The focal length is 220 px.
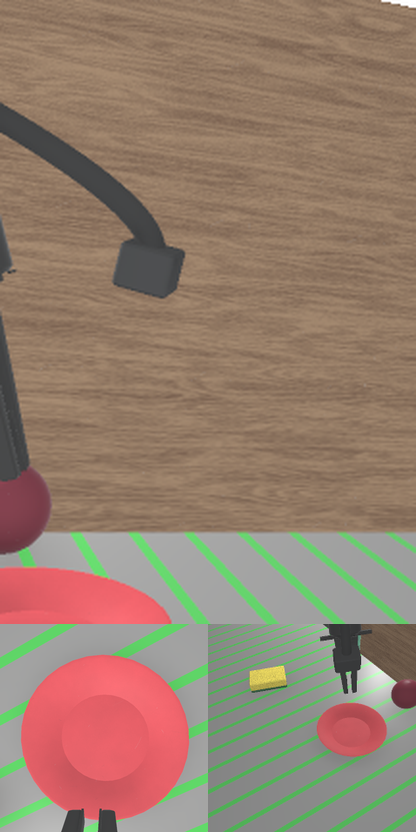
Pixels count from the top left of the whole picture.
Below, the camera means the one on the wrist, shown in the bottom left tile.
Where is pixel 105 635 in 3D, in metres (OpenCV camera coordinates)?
(0.001, -0.084, 0.202)

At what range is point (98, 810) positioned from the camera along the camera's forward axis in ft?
0.686

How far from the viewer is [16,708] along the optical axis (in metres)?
0.221

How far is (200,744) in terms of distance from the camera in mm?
206

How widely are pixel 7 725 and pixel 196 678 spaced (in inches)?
7.29

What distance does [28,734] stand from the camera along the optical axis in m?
0.204

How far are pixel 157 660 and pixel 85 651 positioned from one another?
66 mm

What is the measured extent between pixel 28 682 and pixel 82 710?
0.191 ft

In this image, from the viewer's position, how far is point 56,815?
0.232 meters

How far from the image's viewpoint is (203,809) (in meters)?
0.215

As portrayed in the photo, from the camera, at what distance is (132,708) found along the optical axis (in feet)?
0.671

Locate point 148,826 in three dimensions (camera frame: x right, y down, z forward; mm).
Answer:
(45, 99, 223)

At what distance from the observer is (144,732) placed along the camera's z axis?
0.678 feet
